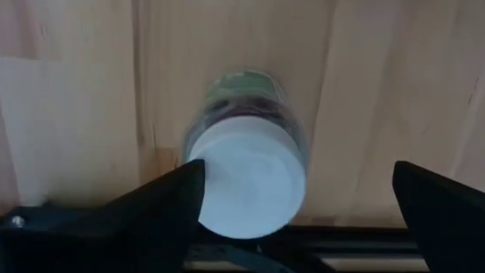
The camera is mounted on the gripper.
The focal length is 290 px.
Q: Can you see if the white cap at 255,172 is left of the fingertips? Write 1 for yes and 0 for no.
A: 1
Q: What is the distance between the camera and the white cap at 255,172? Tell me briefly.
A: The white cap at 255,172 sits 0.12 m from the camera.
